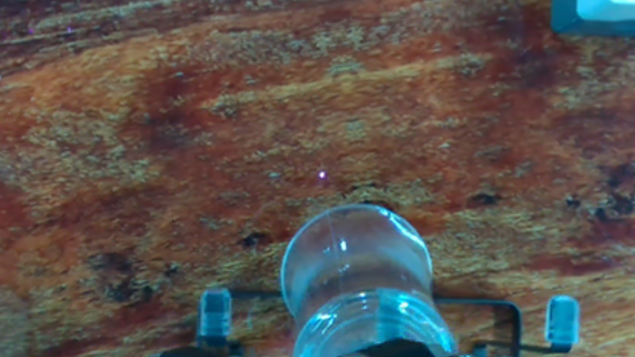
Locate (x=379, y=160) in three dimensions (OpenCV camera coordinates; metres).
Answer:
(0.039, -0.011, 0.444)

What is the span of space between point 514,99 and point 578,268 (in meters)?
0.116

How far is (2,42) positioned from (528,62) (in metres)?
0.333

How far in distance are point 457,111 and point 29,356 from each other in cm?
31.1

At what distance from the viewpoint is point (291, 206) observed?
442mm

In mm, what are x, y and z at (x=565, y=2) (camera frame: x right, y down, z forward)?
(150, -106, 425)

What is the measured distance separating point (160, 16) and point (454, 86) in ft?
0.630

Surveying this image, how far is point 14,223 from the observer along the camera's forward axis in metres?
0.433

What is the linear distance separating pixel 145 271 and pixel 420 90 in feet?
0.688

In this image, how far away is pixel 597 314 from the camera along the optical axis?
45.1cm

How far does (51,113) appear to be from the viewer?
434 millimetres

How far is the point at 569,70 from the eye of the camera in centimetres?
45.0

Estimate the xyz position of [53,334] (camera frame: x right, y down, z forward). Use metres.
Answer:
(-0.167, 0.098, 0.435)

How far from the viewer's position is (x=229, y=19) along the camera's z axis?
43.9 cm

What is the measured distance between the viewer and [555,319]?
0.307 m

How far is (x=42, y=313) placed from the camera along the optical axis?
43.5cm

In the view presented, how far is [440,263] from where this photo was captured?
0.446m

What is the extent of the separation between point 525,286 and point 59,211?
0.300 metres
